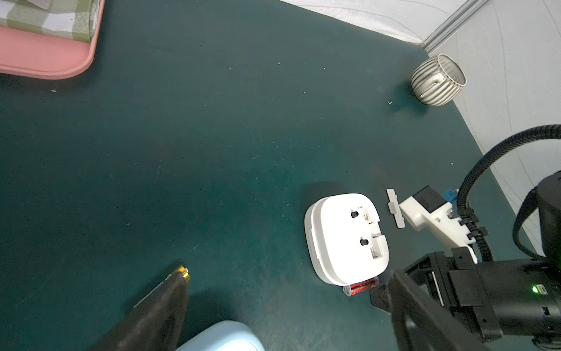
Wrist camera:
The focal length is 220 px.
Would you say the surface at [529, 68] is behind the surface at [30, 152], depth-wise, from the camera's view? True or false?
true
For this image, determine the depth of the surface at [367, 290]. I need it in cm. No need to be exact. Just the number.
27
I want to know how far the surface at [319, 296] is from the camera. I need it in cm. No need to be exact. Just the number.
25
